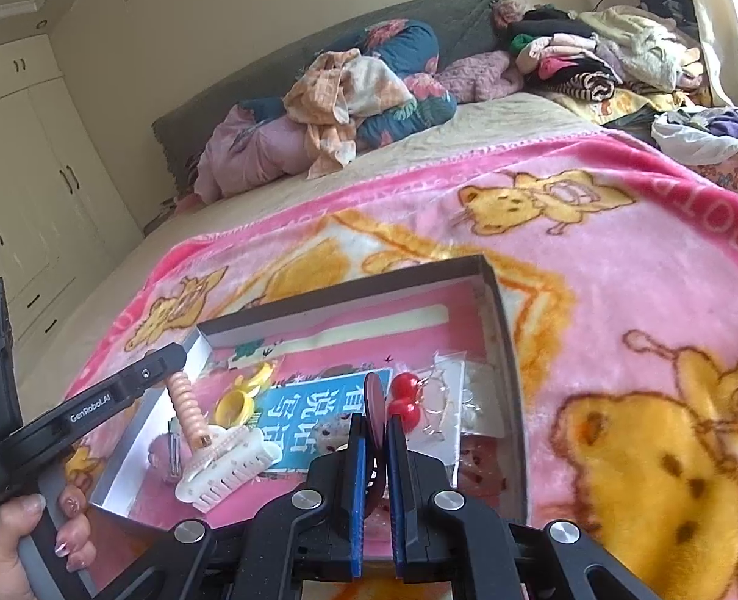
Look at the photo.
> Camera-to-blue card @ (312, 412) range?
Depth: 255 mm.
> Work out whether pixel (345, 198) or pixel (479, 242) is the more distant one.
Pixel (345, 198), I'd say.
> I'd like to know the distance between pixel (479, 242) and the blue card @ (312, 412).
Somewhere around 243 mm.
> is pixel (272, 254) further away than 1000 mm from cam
nope
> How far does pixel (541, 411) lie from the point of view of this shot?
It's roughly 191 mm from the lens.
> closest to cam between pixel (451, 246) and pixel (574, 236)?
Pixel (574, 236), it seems.
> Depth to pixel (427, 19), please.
1502 mm.
